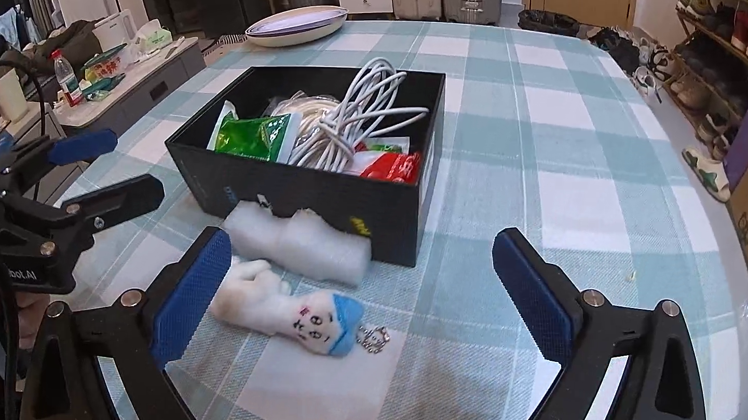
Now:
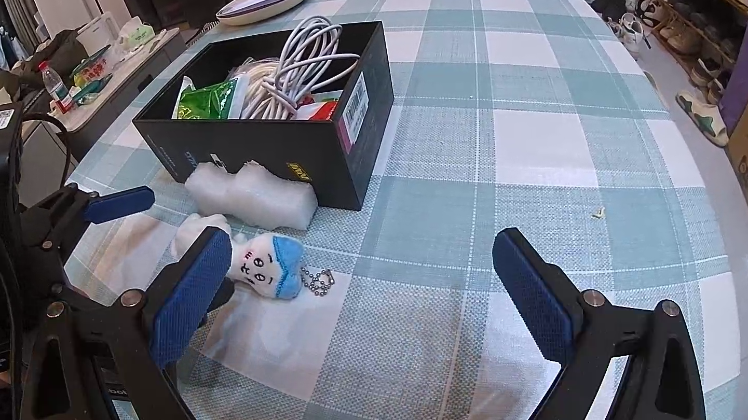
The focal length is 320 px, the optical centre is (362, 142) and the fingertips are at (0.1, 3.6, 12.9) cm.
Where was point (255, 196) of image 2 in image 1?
[311, 249]
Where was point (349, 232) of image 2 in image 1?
[402, 289]
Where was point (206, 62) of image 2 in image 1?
[247, 88]
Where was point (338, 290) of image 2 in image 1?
[393, 348]
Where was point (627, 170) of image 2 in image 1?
[655, 235]
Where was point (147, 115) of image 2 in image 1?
[181, 138]
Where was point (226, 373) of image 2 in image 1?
out of view
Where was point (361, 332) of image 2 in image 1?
[416, 390]
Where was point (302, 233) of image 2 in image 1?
[354, 287]
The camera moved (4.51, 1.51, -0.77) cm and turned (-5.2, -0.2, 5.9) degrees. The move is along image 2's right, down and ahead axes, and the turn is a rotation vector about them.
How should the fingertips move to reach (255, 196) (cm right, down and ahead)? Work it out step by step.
Same point in image 1: (311, 249)
Lens distortion: small
Corrected for the turn = (311, 249) rotated by (5.2, 0.2, -5.9) degrees = (323, 222)
Shift in x = 323 − 255 = 68 px
Pixels from centre = 323 − 362 = -39 px
Depth = (focal length × move right − pixels from centre × move ahead) / shift = (320 × 4.51 − (-39) × (-0.77)) / 68 = (1443.2 − 30.03) / 68 = 1413.17 / 68 = 20.8 cm
Right of the camera ≈ -7.3 cm
Down from the camera ≈ 3.7 cm
Offset = (right, down, depth) − fingertips = (-7.3, 3.7, 20.8) − (0.1, 3.6, 12.9) = (-7.4, 0.1, 7.9) cm
If I closed now, would that point be between the fingertips? no
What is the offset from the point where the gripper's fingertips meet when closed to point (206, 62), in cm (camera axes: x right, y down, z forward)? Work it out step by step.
Same point in image 1: (247, 88)
Lens distortion: too large to triangulate
Depth ≈ 30.3 cm
Right of the camera ≈ -16.6 cm
Down from the camera ≈ -8.5 cm
Offset = (right, down, depth) − fingertips = (-16.6, -8.5, 30.3) − (0.1, 3.6, 12.9) = (-16.7, -12.1, 17.4) cm
If I closed now, would that point be between the fingertips? no
